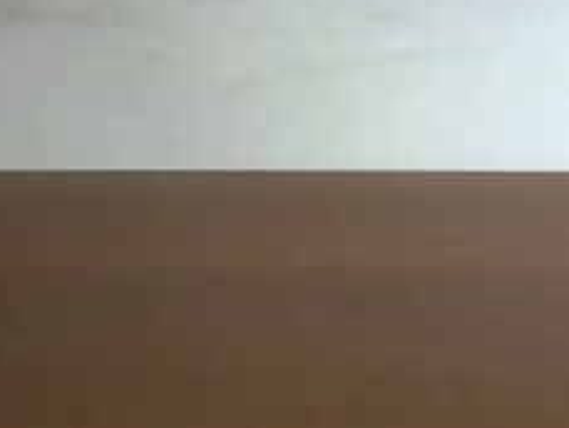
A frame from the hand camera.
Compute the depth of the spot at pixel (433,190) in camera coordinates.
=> 23.9 in from the camera.
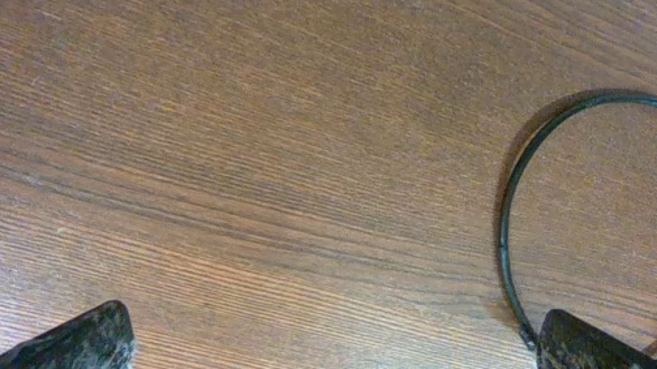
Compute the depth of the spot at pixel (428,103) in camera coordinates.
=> 9.5 in from the camera.
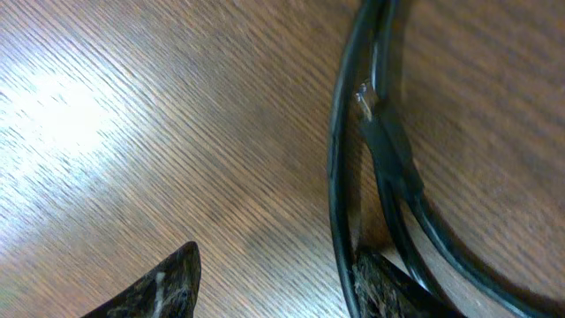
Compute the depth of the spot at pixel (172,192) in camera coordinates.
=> 4.4 in from the camera.
